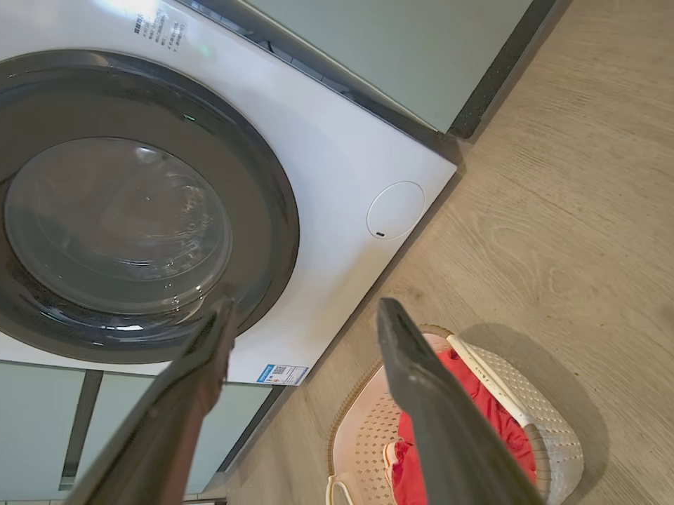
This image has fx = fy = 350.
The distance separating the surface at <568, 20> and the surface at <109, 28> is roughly 66 cm.
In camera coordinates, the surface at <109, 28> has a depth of 34 cm.
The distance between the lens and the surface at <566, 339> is 45 cm.
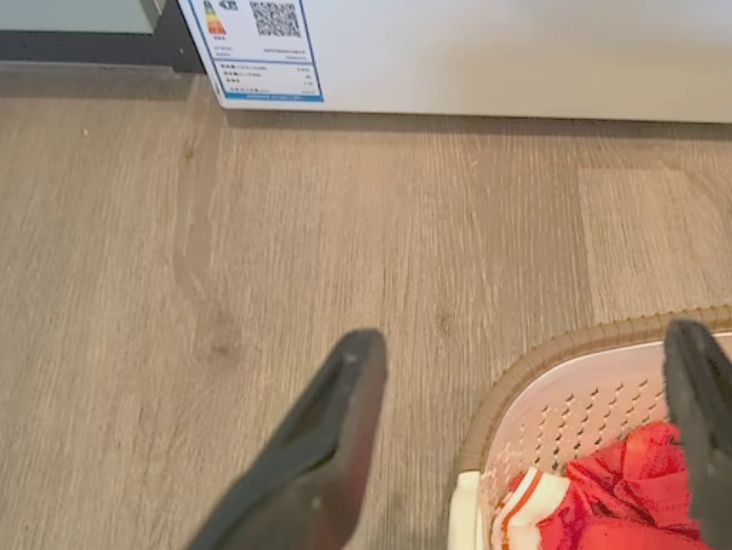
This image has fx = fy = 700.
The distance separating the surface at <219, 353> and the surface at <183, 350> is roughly 2 cm.
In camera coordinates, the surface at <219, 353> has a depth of 47 cm.
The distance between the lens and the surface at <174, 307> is 49 cm.
